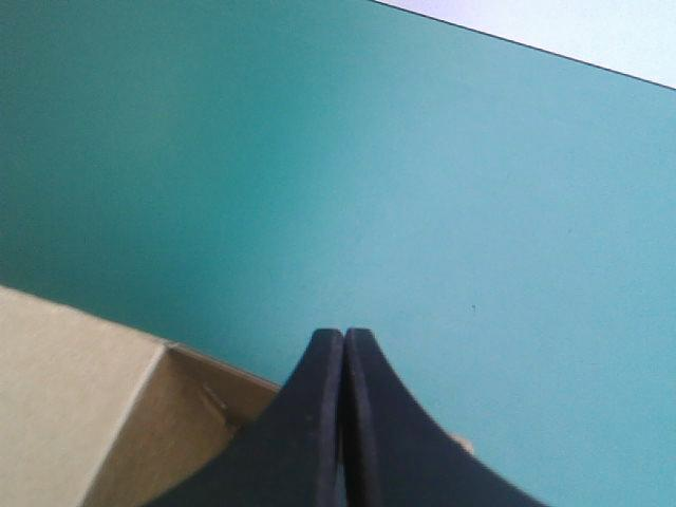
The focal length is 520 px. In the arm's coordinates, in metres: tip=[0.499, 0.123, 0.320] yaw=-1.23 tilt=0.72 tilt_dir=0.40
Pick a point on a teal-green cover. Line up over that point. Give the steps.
Teal-green cover: pixel (236, 176)
Spot straight below the gripper: (353, 405)
Error right in the image: about -0.089 m
Error up in the image: about 0.160 m
Image right, in the arm's axes = (cos(yaw), sin(yaw)) = (cos(-1.23), sin(-1.23)) = (0.334, -0.942)
Image up, in the arm's axes = (-sin(yaw), cos(yaw)) = (0.942, 0.334)
Move = error right * image right + error up * image up = -0.089 * (0.334, -0.942) + 0.160 * (0.942, 0.334) = (0.121, 0.137) m
Target = tip + move = (0.499, 0.123) + (0.121, 0.137) = (0.620, 0.260) m
Length of the move = sqrt(0.121^2 + 0.137^2) = 0.183 m
Lined up before the move (within 0.02 m)? 0.183 >= 0.02, so no
